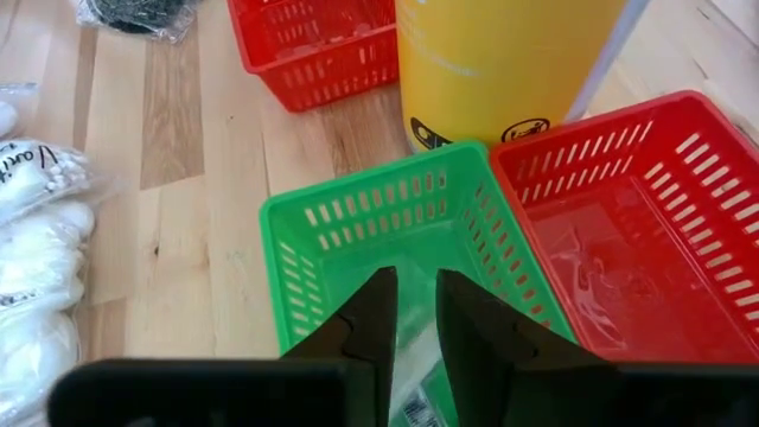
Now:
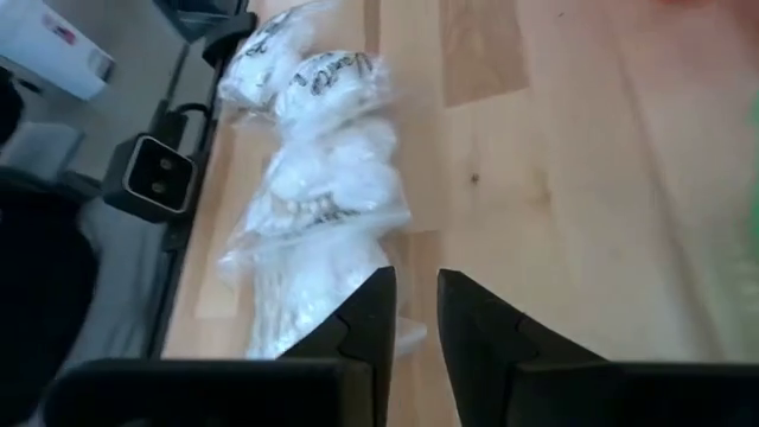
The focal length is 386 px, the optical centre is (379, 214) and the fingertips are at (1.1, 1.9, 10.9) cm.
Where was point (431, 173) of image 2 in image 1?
[122, 248]
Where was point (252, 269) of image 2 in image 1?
out of view
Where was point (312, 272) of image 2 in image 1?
out of view
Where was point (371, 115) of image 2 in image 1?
[65, 200]
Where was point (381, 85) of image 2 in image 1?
[73, 175]
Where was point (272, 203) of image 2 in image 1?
out of view
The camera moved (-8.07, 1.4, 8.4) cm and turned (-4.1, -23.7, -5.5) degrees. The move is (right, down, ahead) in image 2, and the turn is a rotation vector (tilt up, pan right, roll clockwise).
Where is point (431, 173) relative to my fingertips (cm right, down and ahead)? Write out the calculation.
Match in image 1: (122, 248)
Lens distortion: small
Corrected for the turn = (122, 248) rotated by (4.1, 23.7, 5.5) degrees = (311, 203)
Disparity in x = 311 − 431 = -120 px
Pixels from centre = 311 − 379 = -68 px
Depth = (focal length × move right − pixels from centre × move ahead) / disparity = (386 × (-8.07) − (-68) × 8.4) / (-120) = (-3115.02 − (-571.2)) / (-120) = -2543.82 / (-120) = 21.2 cm
Right of the camera = (x − centre x) × depth / focal length = (431 − 379) × 21.2 / 386 = 2.9 cm
Down from the camera = (y − centre y) × depth / focal length = (173 − 214) × 21.2 / 386 = -2.3 cm
Offset = (right, down, depth) − fingertips = (2.9, -2.3, 21.2) − (1.1, 1.9, 10.9) = (1.8, -4.2, 10.3) cm
Between the fingers? no
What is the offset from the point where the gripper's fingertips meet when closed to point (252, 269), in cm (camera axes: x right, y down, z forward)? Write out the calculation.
Match in image 1: out of view, so can't triangulate
Depth by eye ≈ 21.1 cm
Right of the camera = (x − centre x) × depth / focal length = (252 − 379) × 21.1 / 386 = -6.9 cm
Down from the camera = (y − centre y) × depth / focal length = (269 − 214) × 21.1 / 386 = 3.0 cm
Offset = (right, down, depth) − fingertips = (-6.9, 3.0, 21.1) − (1.1, 1.9, 10.9) = (-8.0, 1.1, 10.2) cm
Between the fingers? no
